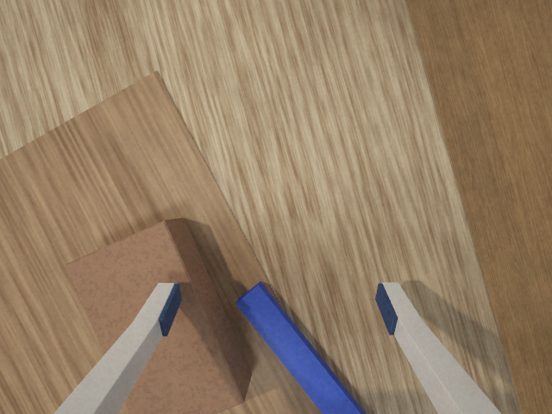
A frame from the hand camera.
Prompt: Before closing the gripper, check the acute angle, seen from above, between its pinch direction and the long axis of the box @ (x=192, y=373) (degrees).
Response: 66

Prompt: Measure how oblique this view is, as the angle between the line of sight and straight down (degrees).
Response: 4

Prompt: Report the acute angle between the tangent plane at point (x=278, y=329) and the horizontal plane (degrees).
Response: 0

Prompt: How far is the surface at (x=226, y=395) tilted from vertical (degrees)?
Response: 90

